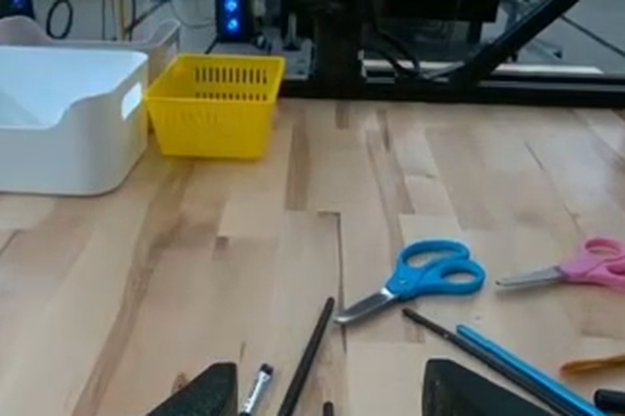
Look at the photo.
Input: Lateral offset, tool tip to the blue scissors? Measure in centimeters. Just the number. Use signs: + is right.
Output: 7.5
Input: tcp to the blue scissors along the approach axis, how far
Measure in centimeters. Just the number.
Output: 26.9
